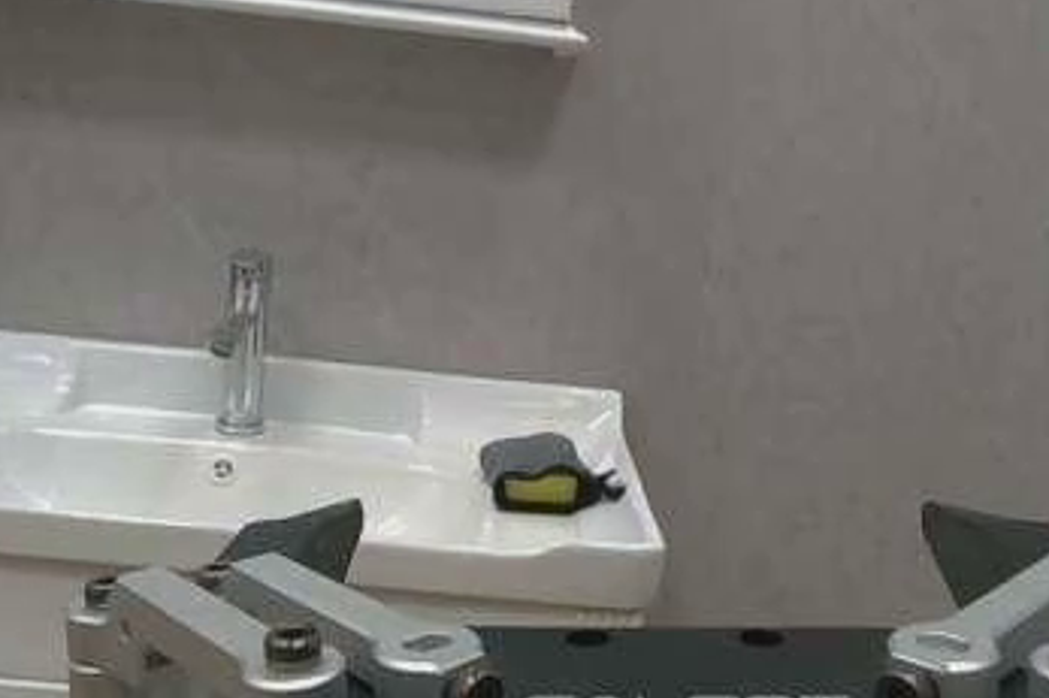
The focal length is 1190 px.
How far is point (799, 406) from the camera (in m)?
1.322
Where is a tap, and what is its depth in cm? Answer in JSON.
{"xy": [234, 342], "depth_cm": 121.4}
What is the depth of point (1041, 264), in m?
1.320
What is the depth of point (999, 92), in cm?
130.3
